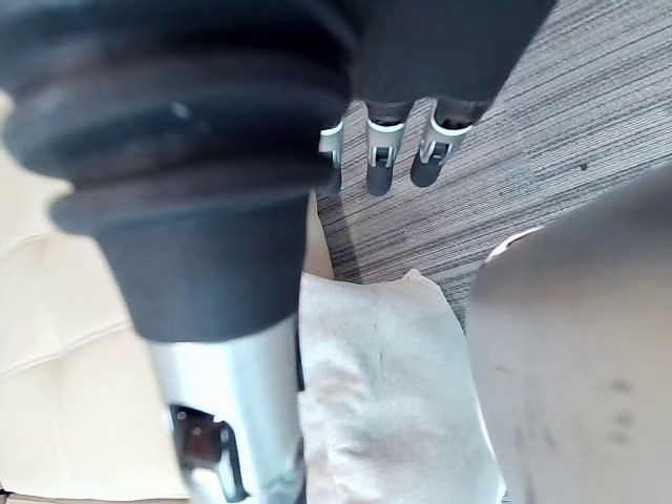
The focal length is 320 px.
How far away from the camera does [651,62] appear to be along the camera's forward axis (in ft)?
1.537

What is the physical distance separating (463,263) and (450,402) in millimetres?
303

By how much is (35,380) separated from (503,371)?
0.625 m

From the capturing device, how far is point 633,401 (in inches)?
3.63

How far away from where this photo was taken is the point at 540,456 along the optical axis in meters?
0.126

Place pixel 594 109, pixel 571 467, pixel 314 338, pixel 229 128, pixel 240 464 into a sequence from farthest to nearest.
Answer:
pixel 594 109
pixel 314 338
pixel 571 467
pixel 240 464
pixel 229 128

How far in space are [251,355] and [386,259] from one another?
1.901 ft

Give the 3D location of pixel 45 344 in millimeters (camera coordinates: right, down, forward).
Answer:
(-449, 129, 502)

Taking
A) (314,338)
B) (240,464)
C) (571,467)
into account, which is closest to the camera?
(240,464)

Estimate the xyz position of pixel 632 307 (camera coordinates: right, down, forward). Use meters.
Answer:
(0.094, 0.013, 0.096)

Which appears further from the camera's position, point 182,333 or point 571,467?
point 571,467

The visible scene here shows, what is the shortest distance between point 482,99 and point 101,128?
0.284ft

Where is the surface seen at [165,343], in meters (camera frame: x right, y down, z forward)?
(-0.036, 0.018, 0.070)

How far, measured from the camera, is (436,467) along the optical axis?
282mm

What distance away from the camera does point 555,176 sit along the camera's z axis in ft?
1.688

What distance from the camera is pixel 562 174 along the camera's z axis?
0.511 meters

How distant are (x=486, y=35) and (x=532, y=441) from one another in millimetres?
146

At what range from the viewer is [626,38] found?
48.7cm

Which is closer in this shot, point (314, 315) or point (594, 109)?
point (314, 315)

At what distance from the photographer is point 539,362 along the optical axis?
0.124 metres

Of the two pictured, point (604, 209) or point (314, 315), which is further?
point (314, 315)

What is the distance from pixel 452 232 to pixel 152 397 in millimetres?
525

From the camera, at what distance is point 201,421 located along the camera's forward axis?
71 mm
